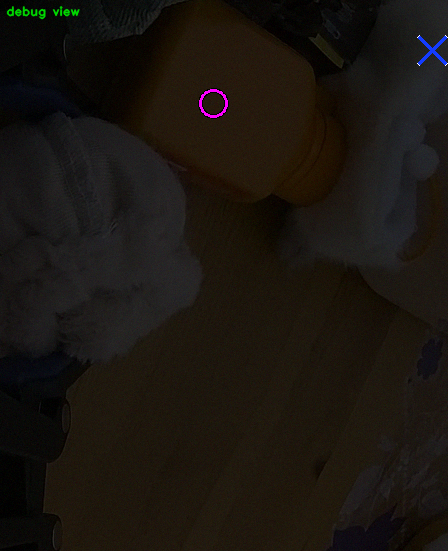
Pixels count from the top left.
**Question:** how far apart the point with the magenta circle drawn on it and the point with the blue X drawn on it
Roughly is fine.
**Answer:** around 8 centimetres

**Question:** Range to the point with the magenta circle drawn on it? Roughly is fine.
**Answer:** around 15 centimetres

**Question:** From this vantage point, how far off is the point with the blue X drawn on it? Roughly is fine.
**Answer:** around 16 centimetres

